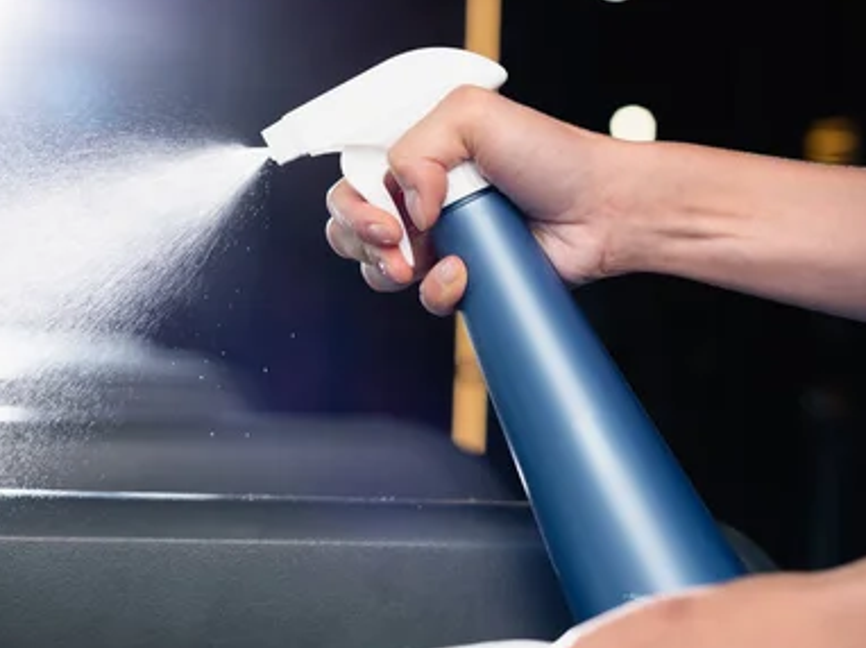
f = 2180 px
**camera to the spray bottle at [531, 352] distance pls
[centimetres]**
86.8 centimetres.

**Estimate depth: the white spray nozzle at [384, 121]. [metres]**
0.949 metres.

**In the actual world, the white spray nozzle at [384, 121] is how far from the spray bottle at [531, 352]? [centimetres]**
14.3 centimetres.

